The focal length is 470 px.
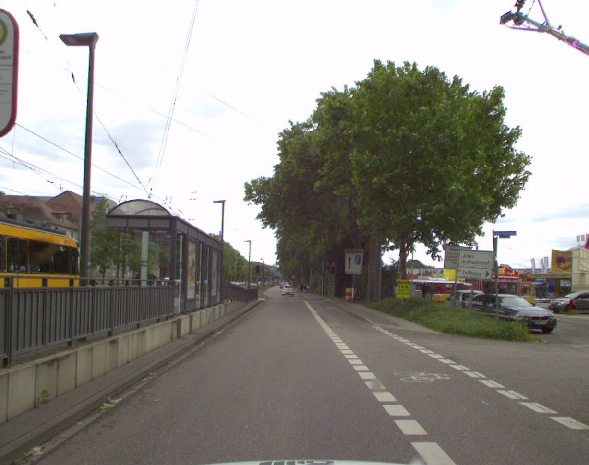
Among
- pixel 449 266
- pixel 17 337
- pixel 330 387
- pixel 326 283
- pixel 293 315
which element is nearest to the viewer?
pixel 17 337

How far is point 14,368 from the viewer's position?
4715 millimetres

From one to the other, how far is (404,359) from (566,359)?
386 cm

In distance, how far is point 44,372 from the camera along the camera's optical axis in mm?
5317

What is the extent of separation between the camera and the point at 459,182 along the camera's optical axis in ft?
66.4

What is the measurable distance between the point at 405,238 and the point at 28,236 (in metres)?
16.9

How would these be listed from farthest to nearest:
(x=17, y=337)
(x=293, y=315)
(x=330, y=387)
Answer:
(x=293, y=315) → (x=330, y=387) → (x=17, y=337)

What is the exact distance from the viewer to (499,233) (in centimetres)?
1615

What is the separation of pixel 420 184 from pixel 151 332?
1819cm

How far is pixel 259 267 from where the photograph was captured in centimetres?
4407

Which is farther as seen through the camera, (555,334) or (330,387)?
(555,334)

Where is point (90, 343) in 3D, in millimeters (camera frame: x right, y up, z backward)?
(-2995, -1613, -6652)

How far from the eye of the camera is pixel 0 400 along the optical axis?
173 inches

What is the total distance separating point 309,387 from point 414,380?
1730mm

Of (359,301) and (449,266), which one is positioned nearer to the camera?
(449,266)

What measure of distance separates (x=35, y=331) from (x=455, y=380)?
5.96 m

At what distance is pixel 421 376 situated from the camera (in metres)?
7.43

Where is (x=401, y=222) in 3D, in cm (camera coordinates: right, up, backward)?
(462, 38, -2051)

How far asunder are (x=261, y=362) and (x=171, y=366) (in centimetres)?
168

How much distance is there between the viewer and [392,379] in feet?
23.6

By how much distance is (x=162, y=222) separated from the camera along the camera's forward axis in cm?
1208

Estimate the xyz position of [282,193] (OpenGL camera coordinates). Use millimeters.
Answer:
(-983, 2954, -37961)

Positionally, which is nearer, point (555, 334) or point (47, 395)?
point (47, 395)
